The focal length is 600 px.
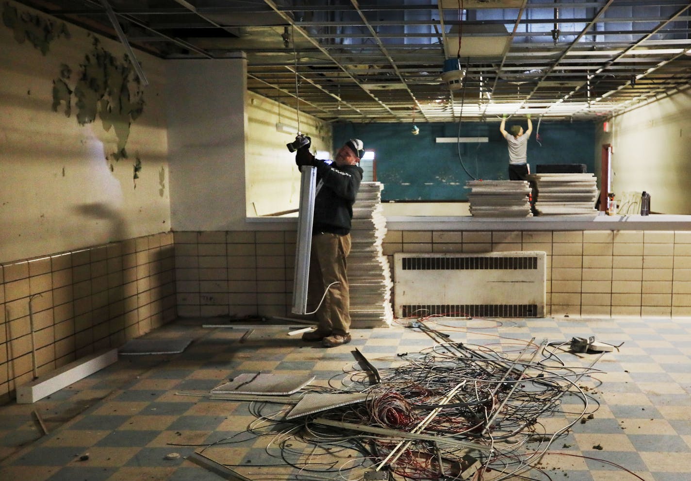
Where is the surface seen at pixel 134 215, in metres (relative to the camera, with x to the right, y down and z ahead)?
(-1.98, -0.24, 5.67)

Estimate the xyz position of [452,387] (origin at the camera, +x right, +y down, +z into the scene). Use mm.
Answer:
(701, 963, 3961)

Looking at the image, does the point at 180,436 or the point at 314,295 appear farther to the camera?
the point at 314,295

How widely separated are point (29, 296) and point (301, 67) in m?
4.37

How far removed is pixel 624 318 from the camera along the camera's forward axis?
6020 mm

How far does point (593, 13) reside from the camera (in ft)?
16.9

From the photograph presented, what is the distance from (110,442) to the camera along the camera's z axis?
3.36 m

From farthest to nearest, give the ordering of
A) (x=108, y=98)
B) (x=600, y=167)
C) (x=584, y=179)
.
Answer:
(x=600, y=167), (x=584, y=179), (x=108, y=98)

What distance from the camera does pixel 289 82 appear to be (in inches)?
326

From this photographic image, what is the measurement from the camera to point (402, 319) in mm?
6215

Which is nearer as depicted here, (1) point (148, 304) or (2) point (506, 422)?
(2) point (506, 422)

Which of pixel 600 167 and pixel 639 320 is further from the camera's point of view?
pixel 600 167

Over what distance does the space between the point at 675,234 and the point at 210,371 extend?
460 centimetres

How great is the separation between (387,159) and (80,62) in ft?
37.4

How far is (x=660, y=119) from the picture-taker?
10328 mm

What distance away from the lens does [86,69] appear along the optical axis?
16.1 ft

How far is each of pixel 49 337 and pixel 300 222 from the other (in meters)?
2.03

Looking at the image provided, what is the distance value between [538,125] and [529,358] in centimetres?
1088

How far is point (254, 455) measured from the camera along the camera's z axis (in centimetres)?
319

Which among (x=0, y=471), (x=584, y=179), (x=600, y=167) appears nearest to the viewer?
(x=0, y=471)

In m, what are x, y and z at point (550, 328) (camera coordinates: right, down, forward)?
(1.93, 0.83, 5.70)

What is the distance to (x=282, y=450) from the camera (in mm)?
3244

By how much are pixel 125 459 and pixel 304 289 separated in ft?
6.17
